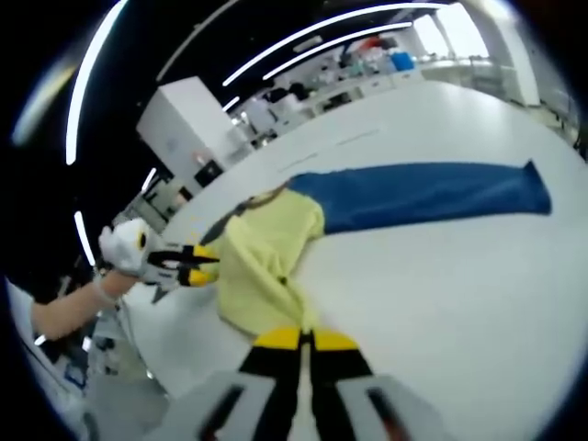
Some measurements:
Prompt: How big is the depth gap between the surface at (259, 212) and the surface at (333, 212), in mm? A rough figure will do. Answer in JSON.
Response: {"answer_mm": 135}

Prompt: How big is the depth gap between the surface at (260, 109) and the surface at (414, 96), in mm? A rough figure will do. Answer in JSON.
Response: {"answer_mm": 1601}

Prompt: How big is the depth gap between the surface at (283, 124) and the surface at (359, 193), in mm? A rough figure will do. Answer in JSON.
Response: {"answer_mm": 1907}

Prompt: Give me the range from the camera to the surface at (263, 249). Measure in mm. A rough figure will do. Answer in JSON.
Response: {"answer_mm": 229}

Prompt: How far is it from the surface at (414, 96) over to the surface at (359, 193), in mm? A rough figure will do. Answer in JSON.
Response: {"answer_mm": 561}

